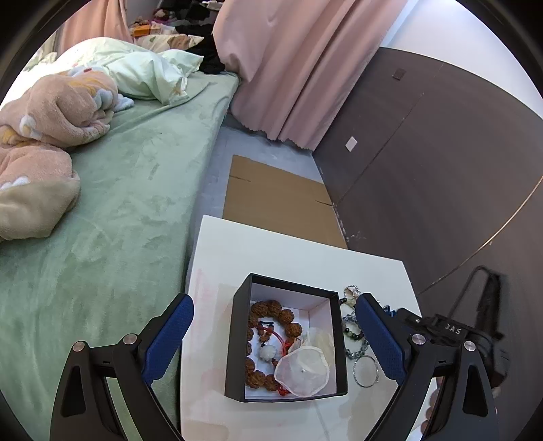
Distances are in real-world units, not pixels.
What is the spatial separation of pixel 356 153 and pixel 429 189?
1.938 ft

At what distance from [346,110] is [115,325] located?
5.486 ft

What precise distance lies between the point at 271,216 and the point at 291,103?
86.6cm

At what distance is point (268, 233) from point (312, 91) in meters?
1.34

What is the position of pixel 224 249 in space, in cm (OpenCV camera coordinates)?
(-6.1, 1.7, 25.8)

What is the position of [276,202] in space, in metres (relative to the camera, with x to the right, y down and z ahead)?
(0.016, -0.177, 1.081)

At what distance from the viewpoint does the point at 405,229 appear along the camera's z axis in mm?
760

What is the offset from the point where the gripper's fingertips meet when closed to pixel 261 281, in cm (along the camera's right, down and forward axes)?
(-1.0, 0.7, 6.2)

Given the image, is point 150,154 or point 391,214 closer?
point 150,154

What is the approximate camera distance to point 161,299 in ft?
0.62

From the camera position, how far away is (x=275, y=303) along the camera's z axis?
0.22 metres

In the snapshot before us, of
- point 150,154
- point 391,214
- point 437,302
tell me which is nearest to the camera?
point 150,154

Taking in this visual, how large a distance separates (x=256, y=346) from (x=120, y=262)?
6.87 inches

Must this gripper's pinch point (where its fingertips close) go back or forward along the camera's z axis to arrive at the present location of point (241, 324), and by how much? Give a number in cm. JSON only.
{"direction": "forward", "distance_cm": 3.6}

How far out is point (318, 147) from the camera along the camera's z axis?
1.59 meters

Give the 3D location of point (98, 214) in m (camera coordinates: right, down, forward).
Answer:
(-0.225, -0.027, 0.200)

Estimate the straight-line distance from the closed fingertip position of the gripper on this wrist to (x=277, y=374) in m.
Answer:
0.10

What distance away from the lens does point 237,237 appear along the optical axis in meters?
0.28

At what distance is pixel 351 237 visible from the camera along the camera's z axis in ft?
3.55

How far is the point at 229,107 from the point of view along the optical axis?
4.213 feet

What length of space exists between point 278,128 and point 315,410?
1570mm

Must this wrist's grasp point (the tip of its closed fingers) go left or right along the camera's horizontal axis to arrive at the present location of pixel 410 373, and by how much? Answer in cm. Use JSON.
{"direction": "right", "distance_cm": 4.6}

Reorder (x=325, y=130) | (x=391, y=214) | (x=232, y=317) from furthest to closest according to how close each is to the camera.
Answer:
(x=325, y=130)
(x=391, y=214)
(x=232, y=317)

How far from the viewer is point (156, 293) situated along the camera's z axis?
0.19 meters

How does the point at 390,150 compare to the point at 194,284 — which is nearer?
the point at 194,284

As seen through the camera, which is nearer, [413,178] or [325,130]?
[413,178]

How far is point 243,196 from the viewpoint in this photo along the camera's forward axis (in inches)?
39.76
